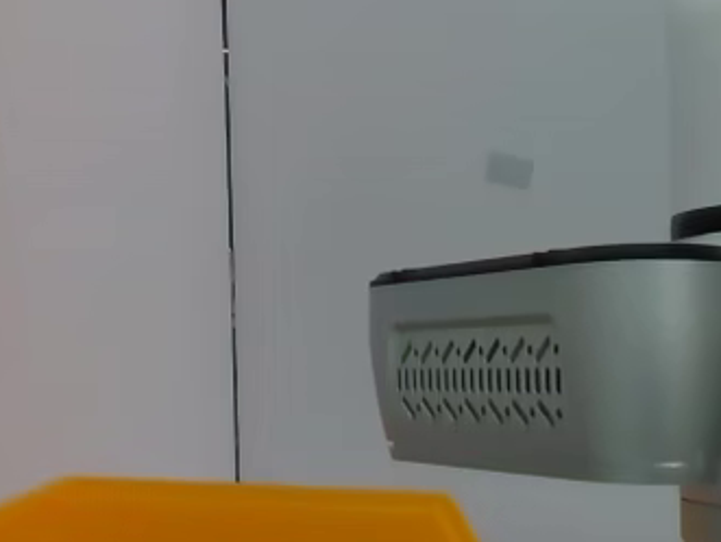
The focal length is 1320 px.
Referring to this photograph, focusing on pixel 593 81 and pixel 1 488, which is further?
pixel 593 81

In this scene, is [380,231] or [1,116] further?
[380,231]

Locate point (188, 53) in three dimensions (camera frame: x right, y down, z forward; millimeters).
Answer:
(-110, -140, 869)

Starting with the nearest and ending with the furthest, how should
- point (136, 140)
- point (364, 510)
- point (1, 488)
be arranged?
1. point (364, 510)
2. point (1, 488)
3. point (136, 140)

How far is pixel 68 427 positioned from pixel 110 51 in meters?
0.219

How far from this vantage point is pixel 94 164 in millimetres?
768

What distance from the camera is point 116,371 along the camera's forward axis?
785 mm

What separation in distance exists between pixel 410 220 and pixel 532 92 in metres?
0.116

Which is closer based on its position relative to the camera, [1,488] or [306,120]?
[1,488]

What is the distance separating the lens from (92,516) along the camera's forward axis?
1.944 ft

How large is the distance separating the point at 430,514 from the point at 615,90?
0.374m

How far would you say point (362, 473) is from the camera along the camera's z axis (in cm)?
89.9

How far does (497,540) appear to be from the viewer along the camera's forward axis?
868 mm

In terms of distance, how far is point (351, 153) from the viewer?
34.93 inches

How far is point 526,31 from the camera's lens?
0.843m

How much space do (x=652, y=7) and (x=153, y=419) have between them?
0.398 m

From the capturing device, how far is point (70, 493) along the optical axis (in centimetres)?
59.5

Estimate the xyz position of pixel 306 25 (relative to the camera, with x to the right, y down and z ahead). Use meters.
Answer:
(-0.036, -0.163, 0.892)

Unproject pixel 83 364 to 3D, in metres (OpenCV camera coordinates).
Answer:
(-0.155, 0.053, 0.754)

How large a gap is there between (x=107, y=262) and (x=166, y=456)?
0.138 m

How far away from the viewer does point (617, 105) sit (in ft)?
2.710

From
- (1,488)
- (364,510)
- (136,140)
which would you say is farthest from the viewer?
(136,140)

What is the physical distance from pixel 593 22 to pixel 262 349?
0.311 m
